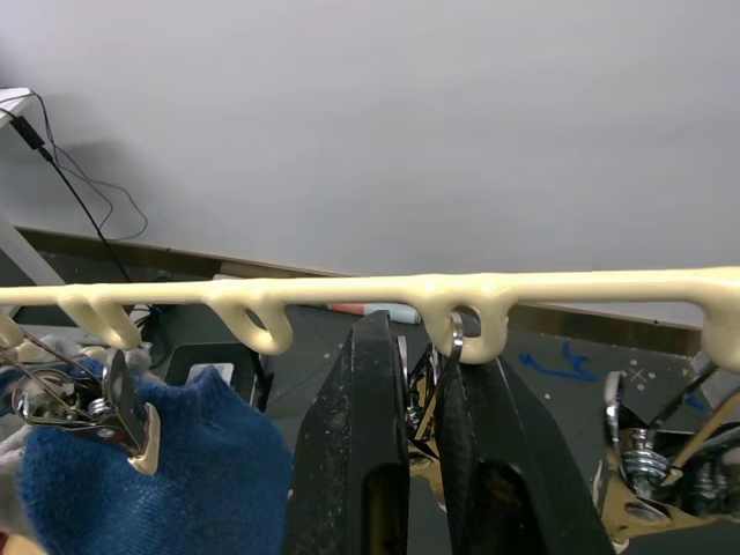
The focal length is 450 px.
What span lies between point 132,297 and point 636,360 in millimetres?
1092

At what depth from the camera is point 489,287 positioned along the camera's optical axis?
71 millimetres

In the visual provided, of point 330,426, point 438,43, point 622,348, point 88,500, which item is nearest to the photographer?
point 330,426

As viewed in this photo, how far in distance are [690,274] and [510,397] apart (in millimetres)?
33

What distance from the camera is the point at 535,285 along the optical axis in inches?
2.73

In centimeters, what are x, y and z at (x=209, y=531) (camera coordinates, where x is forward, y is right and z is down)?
(15.2, -5.5, 8.7)

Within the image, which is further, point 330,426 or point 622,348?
point 622,348

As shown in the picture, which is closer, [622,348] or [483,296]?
[483,296]

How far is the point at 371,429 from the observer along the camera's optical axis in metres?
0.063

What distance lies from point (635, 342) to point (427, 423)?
42.46 inches

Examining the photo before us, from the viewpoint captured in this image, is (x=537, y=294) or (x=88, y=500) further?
(x=88, y=500)

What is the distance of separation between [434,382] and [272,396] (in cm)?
97.0

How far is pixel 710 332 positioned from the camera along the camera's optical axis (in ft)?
0.219

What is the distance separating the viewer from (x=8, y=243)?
0.913 meters

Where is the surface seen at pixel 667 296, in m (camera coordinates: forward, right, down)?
(0.067, 0.045, 0.003)

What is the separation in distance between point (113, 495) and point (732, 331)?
0.162 m

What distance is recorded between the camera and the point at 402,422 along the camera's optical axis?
0.212 ft

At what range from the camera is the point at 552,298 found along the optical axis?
0.070 meters

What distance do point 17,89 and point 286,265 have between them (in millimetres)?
664

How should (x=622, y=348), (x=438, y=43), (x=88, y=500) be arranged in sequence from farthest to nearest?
(x=622, y=348) → (x=438, y=43) → (x=88, y=500)

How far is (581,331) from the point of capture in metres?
1.010

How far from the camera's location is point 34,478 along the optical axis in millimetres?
122

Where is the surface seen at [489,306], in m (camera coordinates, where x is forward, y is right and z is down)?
(0.071, 0.019, 0.005)
